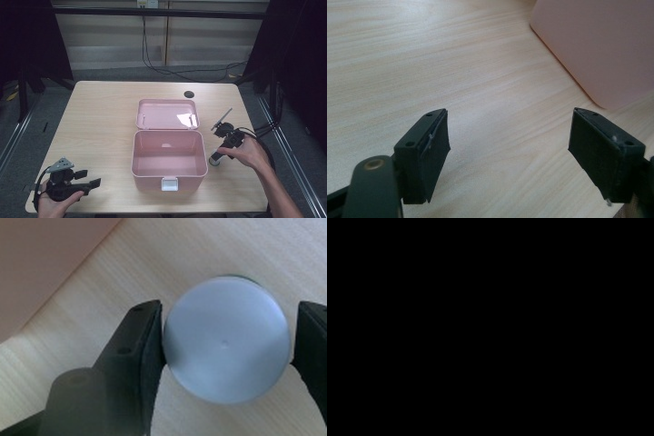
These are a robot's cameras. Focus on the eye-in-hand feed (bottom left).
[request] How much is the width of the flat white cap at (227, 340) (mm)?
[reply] around 34 millimeters
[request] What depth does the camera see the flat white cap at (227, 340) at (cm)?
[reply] around 8.2 centimeters
